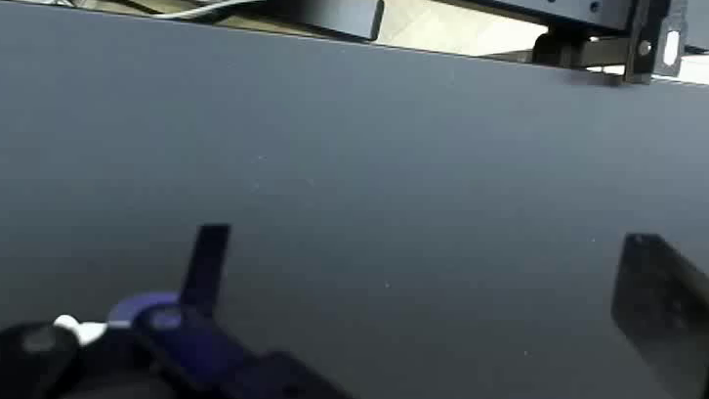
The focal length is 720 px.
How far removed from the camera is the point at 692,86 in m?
0.49

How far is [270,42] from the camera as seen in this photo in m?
0.42

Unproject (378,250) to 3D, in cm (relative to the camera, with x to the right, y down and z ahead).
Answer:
(1.4, 3.2, 45.5)

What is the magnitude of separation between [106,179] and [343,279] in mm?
156

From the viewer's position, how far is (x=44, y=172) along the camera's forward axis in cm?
39.4

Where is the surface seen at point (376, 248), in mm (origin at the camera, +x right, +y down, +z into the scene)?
(13, 31, 454)

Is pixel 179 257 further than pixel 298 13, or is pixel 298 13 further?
pixel 298 13

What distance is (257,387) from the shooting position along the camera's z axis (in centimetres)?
9.2

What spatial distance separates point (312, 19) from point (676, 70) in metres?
0.82

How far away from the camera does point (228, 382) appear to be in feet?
0.30

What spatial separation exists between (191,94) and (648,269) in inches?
12.14

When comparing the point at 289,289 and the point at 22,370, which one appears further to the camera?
the point at 289,289

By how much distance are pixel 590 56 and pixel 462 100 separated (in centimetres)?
10.7

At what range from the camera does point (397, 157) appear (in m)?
0.45

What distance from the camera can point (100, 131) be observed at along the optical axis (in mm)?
399

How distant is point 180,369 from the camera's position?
103 millimetres

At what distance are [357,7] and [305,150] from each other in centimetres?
85.6

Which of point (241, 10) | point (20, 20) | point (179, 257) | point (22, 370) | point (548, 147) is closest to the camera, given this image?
point (22, 370)

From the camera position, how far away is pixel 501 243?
47.7 centimetres

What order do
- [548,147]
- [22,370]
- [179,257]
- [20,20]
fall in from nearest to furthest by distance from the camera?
[22,370], [20,20], [179,257], [548,147]

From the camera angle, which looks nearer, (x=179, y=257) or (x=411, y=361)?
(x=179, y=257)

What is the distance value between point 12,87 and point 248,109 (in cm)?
13.3

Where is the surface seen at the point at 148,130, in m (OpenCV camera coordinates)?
(-0.119, -0.040, 0.406)
